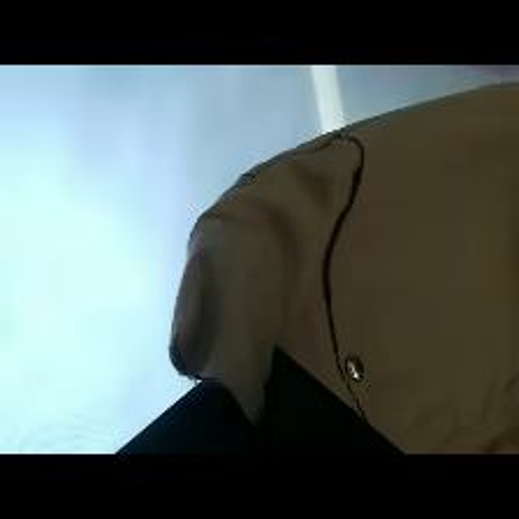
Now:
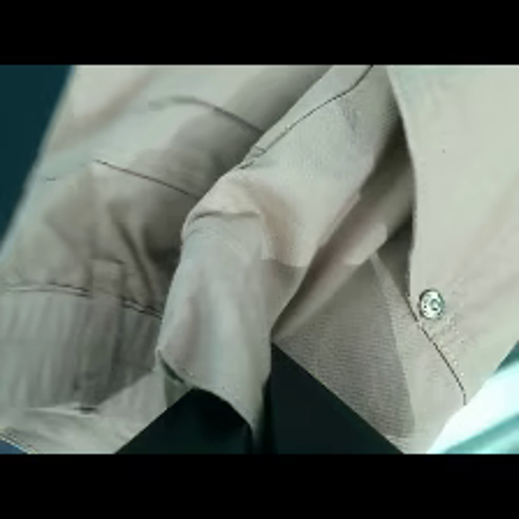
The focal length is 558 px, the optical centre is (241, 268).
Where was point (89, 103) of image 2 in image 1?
out of view
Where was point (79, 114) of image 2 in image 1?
out of view
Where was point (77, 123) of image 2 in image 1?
out of view
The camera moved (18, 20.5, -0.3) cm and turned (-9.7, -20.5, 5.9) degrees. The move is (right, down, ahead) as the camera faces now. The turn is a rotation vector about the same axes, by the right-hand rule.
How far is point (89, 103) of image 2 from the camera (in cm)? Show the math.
Match in image 1: out of view, so can't triangulate
Estimated depth ≈ 20.9 cm
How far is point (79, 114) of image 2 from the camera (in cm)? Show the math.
Match in image 1: out of view, so can't triangulate
Estimated depth ≈ 20.9 cm
